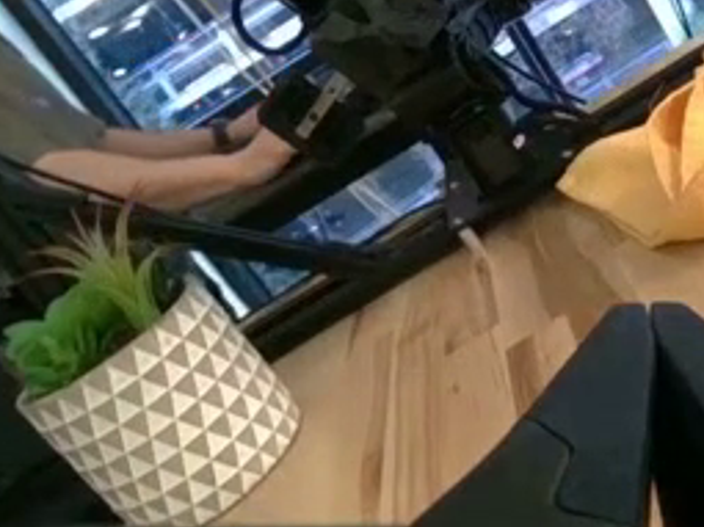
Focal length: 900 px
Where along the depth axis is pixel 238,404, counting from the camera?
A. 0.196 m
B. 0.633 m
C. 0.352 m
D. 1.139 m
B
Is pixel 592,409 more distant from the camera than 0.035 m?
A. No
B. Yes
B
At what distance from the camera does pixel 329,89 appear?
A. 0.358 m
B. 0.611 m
B
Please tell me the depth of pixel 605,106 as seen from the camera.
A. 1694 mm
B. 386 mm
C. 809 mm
C
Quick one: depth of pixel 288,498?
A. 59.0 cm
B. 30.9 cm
A
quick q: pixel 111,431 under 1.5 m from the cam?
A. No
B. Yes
B
